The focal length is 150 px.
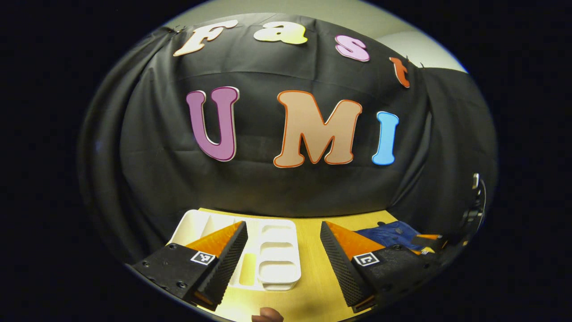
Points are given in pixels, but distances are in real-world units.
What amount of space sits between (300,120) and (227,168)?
0.354m

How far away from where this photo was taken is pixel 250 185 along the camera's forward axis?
57.8 centimetres

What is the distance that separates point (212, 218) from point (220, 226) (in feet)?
0.126

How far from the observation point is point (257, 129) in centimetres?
48.9

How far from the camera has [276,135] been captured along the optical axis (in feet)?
1.660

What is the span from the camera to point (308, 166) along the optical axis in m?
0.559

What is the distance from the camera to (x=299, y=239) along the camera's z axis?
521 mm

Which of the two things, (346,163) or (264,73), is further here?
(346,163)

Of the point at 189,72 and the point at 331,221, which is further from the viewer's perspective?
the point at 331,221

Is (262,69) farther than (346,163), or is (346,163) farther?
(346,163)

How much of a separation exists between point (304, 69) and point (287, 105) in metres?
0.188

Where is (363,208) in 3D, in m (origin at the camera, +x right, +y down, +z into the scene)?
(0.440, 0.290, 0.682)

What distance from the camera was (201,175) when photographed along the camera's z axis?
55.4 centimetres

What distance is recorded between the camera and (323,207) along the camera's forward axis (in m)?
0.642

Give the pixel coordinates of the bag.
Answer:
(393, 232)

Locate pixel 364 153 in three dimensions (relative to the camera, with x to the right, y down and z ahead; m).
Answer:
(0.353, -0.048, 0.568)

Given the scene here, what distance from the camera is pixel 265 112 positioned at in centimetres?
46.8

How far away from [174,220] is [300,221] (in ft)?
2.213
